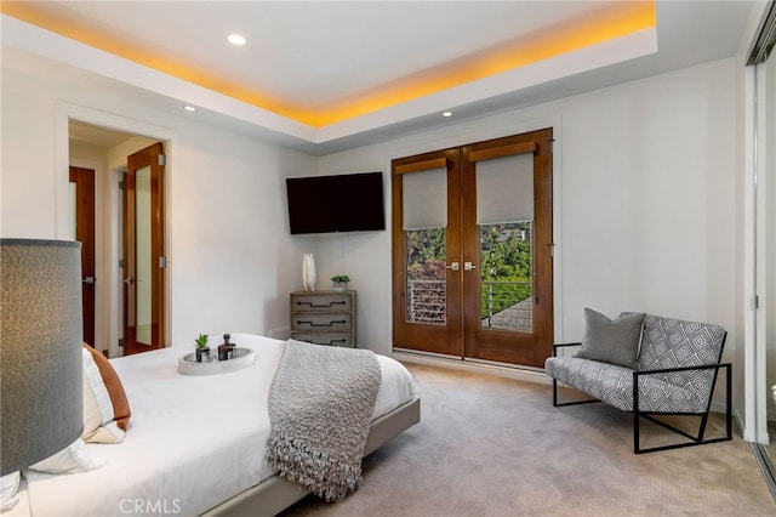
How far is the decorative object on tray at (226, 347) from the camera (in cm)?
246.9
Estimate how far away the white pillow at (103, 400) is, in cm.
145.5
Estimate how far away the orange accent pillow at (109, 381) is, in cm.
157.3
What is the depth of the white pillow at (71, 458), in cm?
123.1
